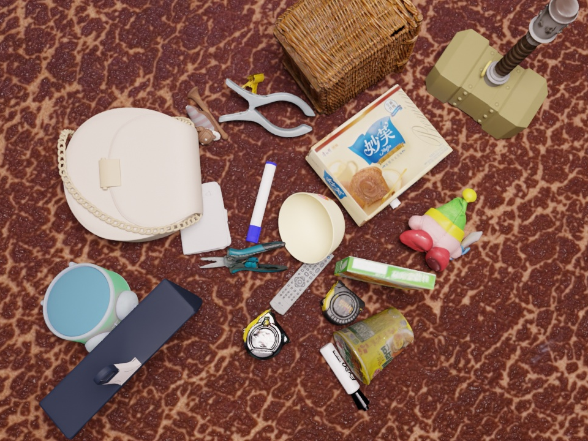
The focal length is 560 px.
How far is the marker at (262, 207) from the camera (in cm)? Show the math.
Opposite edges: (271, 161), (251, 242)
Actual size across the view: about 14.4 cm
Apparent size = sqrt((271 - 251)^2 + (242 - 161)^2) = 83 px
Depth = focal length * actual size / apparent size = 560 * 14.4 / 83 = 97.2 cm
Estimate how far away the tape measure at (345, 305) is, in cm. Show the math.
Opposite edges: (326, 293), (355, 319)
Actual size across the view: about 6.6 cm
Apparent size = sqrt((355 - 326)^2 + (319 - 293)^2) = 39 px
Depth = focal length * actual size / apparent size = 560 * 6.6 / 39 = 94.8 cm
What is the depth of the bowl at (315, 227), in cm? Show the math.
Opposite edges: (311, 193), (311, 263)
Actual size across the view: about 11.8 cm
Apparent size = 263 - 193 = 70 px
Depth = focal length * actual size / apparent size = 560 * 11.8 / 70 = 94.4 cm
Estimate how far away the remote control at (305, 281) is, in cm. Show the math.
Opposite edges: (330, 254), (278, 313)
Actual size across the view: about 13.4 cm
Apparent size = sqrt((330 - 278)^2 + (313 - 254)^2) = 79 px
Depth = focal length * actual size / apparent size = 560 * 13.4 / 79 = 95.0 cm
